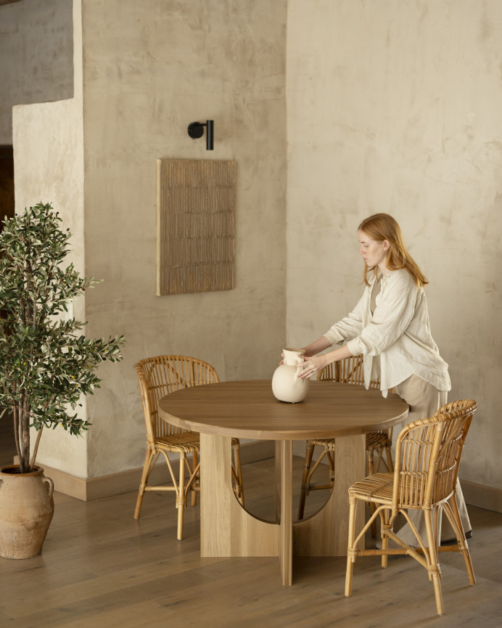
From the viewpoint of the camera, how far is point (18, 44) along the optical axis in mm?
7555

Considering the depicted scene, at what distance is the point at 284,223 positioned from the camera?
5.98 meters

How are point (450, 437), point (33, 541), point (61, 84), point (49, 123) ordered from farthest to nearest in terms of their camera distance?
point (61, 84) > point (49, 123) > point (33, 541) > point (450, 437)

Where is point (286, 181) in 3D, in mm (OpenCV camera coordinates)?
(260, -956, 5957)

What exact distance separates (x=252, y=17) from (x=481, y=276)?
238 centimetres

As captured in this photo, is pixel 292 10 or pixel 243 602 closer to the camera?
pixel 243 602

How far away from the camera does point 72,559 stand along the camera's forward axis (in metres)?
4.07

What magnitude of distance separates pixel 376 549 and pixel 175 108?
2.92m

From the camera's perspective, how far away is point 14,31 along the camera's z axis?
759cm

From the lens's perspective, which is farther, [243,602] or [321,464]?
[321,464]

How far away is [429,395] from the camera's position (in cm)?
406

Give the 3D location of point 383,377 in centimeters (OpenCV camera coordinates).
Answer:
(65, 31, 405)

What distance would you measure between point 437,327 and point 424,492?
5.82 ft

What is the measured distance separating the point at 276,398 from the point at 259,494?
4.10 ft

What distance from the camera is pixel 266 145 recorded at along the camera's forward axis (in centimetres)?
579

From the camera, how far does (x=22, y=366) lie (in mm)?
3857

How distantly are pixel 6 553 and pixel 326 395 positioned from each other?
5.81 ft

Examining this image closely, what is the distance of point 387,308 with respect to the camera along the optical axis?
3939mm

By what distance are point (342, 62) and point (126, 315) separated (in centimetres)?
221

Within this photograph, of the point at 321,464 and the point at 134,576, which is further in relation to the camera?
the point at 321,464

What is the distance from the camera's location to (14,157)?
5.27m

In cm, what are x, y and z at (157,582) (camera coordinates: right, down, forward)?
(-43, 124, 381)

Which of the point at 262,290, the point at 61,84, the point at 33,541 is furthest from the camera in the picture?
the point at 61,84
